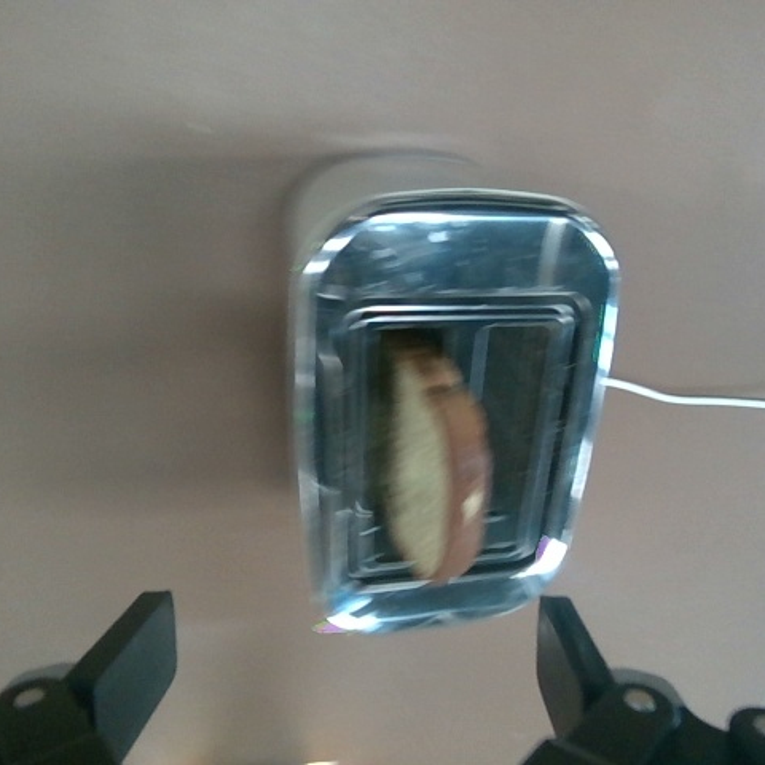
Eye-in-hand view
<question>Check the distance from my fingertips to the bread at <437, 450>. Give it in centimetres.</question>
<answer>approximately 11 centimetres</answer>
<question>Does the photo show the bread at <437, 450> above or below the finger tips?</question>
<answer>above</answer>
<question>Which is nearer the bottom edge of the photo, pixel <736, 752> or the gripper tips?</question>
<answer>pixel <736, 752></answer>
